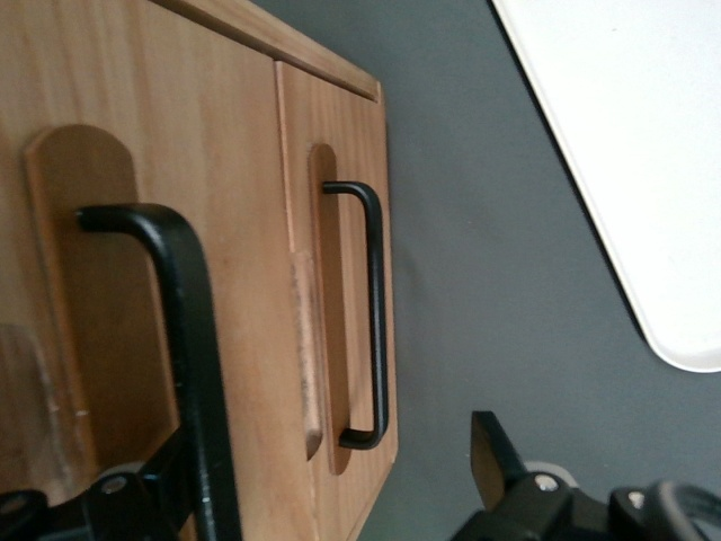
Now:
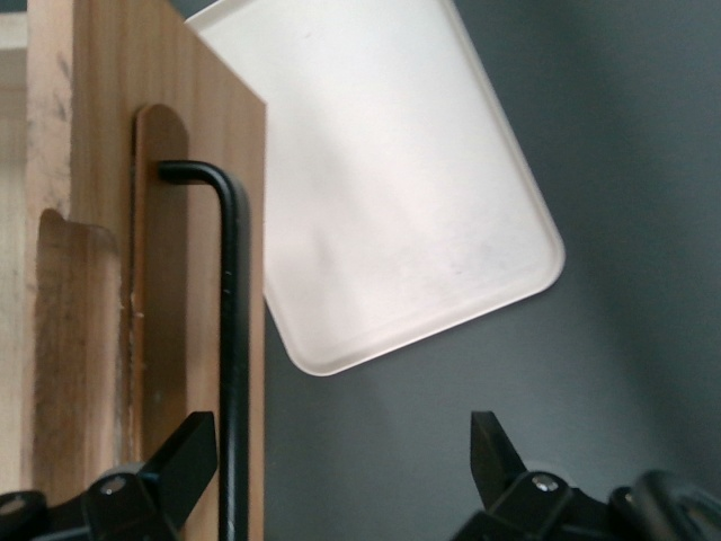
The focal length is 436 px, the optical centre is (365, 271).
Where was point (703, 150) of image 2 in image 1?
out of view
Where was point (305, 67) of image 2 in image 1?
out of view
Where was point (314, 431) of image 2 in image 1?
[675, 432]
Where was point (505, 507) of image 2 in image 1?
on the gripper
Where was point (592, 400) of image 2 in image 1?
out of view
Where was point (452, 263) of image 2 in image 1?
out of view
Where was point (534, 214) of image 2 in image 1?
out of view
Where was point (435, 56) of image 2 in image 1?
out of view
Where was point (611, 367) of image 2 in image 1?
out of view
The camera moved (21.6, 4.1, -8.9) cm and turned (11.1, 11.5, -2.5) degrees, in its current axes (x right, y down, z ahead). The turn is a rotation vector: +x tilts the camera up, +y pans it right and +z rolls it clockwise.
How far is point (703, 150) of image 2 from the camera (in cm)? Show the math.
Same point in image 1: out of view, so can't triangulate
Estimated depth ≈ 37.2 cm
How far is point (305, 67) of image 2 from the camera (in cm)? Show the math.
Same point in image 1: out of view, so can't triangulate
Estimated depth ≈ 43.1 cm
